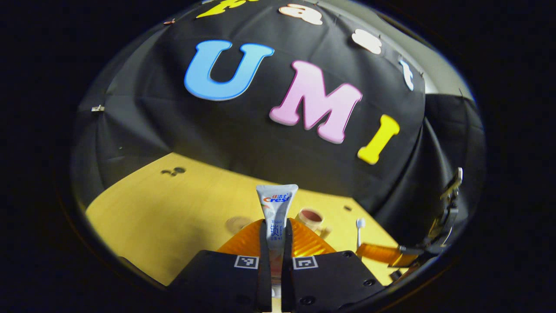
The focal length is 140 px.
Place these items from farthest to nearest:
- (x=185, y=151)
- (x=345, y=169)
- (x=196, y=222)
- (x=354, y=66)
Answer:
(x=345, y=169)
(x=185, y=151)
(x=354, y=66)
(x=196, y=222)

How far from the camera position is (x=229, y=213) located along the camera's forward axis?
0.390 m

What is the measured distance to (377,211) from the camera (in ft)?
2.682

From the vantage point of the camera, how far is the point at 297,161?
63.0cm

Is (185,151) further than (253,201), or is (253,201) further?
(185,151)

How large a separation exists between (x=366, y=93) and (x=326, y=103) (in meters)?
0.239

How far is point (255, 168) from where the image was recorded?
0.645m

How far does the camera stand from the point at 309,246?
81 mm

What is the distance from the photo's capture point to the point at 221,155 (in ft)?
1.968

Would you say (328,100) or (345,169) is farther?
(345,169)

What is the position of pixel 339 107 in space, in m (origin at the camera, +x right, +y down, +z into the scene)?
(0.261, -0.254, 0.510)

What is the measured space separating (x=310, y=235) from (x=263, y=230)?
0.134 ft

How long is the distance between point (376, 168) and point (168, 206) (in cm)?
100.0

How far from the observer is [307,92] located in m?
0.470

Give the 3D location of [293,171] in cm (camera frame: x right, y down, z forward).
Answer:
(7.6, 5.8, 65.7)

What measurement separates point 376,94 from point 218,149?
32.36 inches

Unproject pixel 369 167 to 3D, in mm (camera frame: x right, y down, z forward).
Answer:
(529, 47, 680)

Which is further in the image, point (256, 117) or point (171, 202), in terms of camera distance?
point (256, 117)

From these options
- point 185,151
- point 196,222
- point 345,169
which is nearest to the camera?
point 196,222

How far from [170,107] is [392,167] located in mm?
1293

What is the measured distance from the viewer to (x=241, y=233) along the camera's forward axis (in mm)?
100

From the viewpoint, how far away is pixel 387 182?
2.472 ft

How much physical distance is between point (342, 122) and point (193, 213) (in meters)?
0.673
